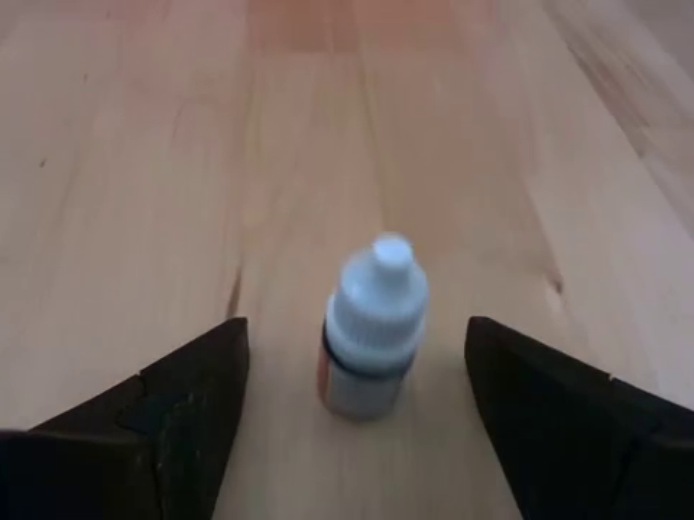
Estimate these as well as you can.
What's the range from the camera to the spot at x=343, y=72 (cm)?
The spot at x=343, y=72 appears at a camera distance of 18.5 centimeters.

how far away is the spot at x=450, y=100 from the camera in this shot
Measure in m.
The depth of the spot at x=450, y=100 is 0.182 meters.

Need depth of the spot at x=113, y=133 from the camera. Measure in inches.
Measured from the camera, the spot at x=113, y=133 is 5.9 inches away.

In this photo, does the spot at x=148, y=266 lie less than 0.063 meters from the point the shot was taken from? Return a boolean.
false

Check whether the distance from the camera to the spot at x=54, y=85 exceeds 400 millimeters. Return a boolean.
false

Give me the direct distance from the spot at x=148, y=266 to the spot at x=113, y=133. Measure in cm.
The Euclidean distance from the spot at x=148, y=266 to the spot at x=113, y=133 measures 5.8 centimeters.

